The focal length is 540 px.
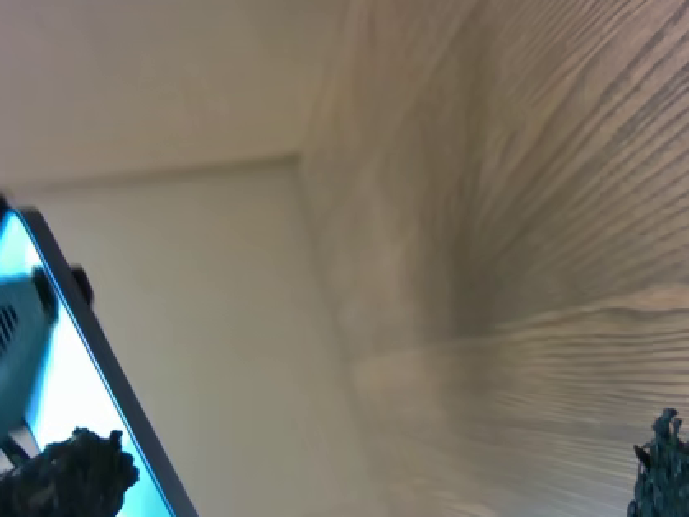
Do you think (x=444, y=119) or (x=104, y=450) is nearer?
(x=104, y=450)

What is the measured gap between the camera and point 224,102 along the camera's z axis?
2.425 feet

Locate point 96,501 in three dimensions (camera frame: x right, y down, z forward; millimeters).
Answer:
(-40, 39, 88)

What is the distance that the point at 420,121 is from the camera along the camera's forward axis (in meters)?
0.468

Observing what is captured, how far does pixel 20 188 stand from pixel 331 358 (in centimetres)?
55.9

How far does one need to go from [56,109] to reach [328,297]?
0.485 meters

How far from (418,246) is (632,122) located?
0.290 m

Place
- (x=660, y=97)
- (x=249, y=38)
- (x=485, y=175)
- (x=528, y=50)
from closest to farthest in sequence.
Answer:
(x=660, y=97), (x=528, y=50), (x=485, y=175), (x=249, y=38)

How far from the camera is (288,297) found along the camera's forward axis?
931 millimetres

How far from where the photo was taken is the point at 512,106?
0.337 m

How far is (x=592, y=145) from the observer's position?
0.901ft

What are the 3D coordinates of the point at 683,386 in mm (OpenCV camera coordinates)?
(166, 62, 247)

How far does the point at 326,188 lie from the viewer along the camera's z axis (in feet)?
2.684

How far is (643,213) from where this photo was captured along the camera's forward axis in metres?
0.251

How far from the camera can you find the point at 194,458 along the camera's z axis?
2.778ft

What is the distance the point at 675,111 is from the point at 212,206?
0.813 metres

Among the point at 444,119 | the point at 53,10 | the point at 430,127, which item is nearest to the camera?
the point at 444,119

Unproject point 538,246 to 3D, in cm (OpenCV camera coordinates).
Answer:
(12.6, -0.8, 33.8)

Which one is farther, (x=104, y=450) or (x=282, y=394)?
(x=282, y=394)

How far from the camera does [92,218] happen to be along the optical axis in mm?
903

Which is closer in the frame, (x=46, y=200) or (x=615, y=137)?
(x=615, y=137)

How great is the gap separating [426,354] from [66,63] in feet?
1.613

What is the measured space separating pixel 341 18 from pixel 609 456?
0.519 m
